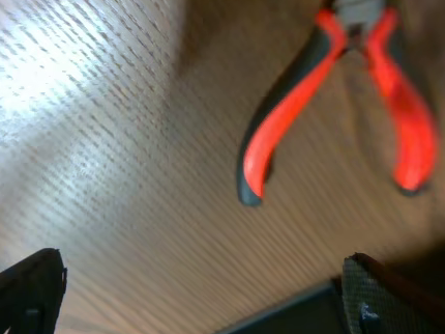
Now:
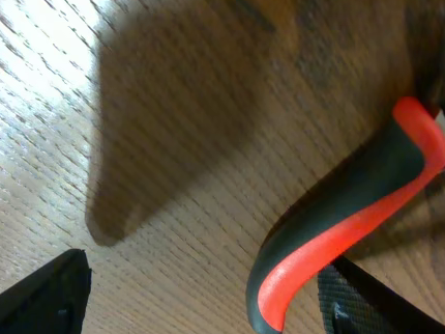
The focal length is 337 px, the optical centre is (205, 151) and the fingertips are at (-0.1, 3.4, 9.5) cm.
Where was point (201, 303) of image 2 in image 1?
[202, 198]
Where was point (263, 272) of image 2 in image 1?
[245, 151]
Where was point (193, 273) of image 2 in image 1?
[197, 165]
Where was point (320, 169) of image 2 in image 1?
[278, 68]
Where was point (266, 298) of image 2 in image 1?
[249, 169]
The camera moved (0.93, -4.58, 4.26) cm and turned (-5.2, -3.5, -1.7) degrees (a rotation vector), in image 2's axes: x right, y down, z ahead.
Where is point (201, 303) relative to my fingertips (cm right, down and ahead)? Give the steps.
Same point in image 1: (202, 198)
Lens distortion: small
Without the rotation = (202, 198) rotated by (5.2, 3.5, 1.7) degrees = (222, 167)
Shift in y = 167 - 303 = -136 px
Pixels from centre = 167 - 151 = 16 px
Depth = (focal length × move down - pixels from centre × move ahead) / shift = (337 × (-4.58) - 16 × 4.26) / (-136) = (-1543.46 - 68.16) / (-136) = -1611.62 / (-136) = 11.9 cm
Right of the camera = (x - centre x) × depth / focal length = (201 - 205) × 11.9 / 337 = -0.1 cm
Down from the camera = (y - centre y) × depth / focal length = (303 - 151) × 11.9 / 337 = 5.4 cm
From the fingertips = (right, down, depth) - fingertips = (-0.1, 5.4, 11.9) - (-0.1, 3.4, 9.5) = (0.0, 2.0, 2.4) cm
Would closing now pinch that exact spot? no
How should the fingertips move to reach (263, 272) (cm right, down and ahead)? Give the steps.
Same point in image 1: (245, 151)
Lens distortion: small
Without the rotation = (245, 151) rotated by (5.2, 3.5, 1.7) degrees = (267, 122)
Shift in y = 122 - 272 = -150 px
Pixels from centre = 122 - 151 = -29 px
Depth = (focal length × move down - pixels from centre × move ahead) / shift = (337 × (-4.58) - (-29) × 4.26) / (-150) = (-1543.46 - (-123.54)) / (-150) = -1419.92 / (-150) = 9.5 cm
Right of the camera = (x - centre x) × depth / focal length = (263 - 205) × 9.5 / 337 = 1.6 cm
Down from the camera = (y - centre y) × depth / focal length = (272 - 151) × 9.5 / 337 = 3.4 cm
From the fingertips = (right, down, depth) - fingertips = (1.6, 3.4, 9.5) - (-0.1, 3.4, 9.5) = (1.7, 0.0, 0.0) cm
Would closing now pinch that exact spot? yes
